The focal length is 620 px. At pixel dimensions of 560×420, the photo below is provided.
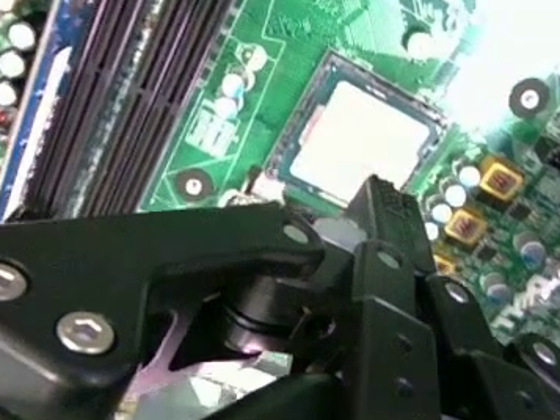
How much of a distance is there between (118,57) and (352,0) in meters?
0.066

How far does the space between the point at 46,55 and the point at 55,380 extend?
106mm

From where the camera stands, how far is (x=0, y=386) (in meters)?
0.070

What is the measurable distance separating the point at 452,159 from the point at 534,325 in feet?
0.253

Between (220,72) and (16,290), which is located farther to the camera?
(220,72)

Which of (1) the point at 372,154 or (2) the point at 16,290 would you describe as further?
(1) the point at 372,154

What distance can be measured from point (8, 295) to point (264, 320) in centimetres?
4.7

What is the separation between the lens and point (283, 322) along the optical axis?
0.110m

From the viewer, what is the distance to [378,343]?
0.087m

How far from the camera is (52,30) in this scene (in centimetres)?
14.9

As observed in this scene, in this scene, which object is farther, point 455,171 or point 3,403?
point 455,171

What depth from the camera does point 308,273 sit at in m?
0.111

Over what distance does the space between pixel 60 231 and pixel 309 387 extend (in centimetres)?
4.0

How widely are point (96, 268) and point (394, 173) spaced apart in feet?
0.403

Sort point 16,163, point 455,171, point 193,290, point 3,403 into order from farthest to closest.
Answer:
point 455,171 → point 16,163 → point 193,290 → point 3,403

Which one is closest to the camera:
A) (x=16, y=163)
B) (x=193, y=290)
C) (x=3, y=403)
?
(x=3, y=403)

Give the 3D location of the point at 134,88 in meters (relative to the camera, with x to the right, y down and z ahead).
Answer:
(-0.041, -0.034, 0.183)

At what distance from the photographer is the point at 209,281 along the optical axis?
0.323 ft

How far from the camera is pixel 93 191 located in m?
0.200

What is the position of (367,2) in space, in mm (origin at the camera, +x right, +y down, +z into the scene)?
(24, -57, 172)

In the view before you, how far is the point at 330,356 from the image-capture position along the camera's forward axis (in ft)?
0.315

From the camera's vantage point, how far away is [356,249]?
0.395ft

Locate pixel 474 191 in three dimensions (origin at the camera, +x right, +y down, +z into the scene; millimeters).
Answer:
(62, -6, 195)
